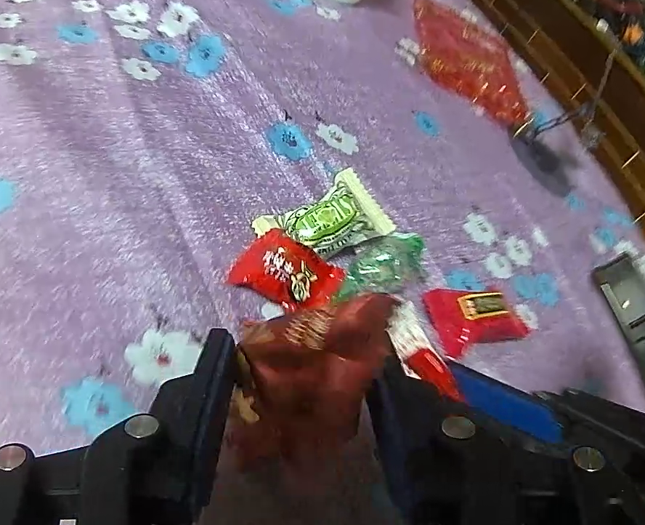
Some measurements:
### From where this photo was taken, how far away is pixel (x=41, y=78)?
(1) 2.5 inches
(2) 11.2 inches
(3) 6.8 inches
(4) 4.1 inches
3

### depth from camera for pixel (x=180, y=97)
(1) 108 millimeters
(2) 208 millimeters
2

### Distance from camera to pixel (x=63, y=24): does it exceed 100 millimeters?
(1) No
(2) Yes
2

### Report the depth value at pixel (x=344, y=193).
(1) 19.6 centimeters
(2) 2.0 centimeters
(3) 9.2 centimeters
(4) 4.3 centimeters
1

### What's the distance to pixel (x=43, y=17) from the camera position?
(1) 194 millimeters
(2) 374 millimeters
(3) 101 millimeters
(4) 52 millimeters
1

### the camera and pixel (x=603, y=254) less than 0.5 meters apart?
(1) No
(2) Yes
2

